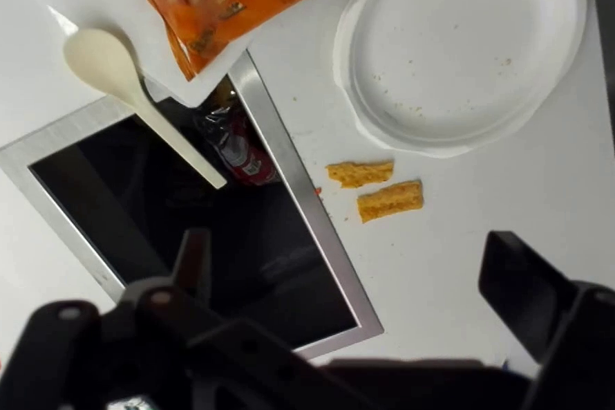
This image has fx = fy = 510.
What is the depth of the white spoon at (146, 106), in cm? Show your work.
Real size ≈ 13.9 cm
Opposite edges: (74, 34), (224, 184)
Size in pixels = √((224 - 74)² + (184 - 34)²) = 212 px
Depth = focal length × real size / size in pixels = 510 × 13.9 / 212 = 33.4 cm
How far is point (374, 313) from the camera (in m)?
0.430
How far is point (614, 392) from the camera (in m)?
0.080
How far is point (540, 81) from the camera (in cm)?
32.2
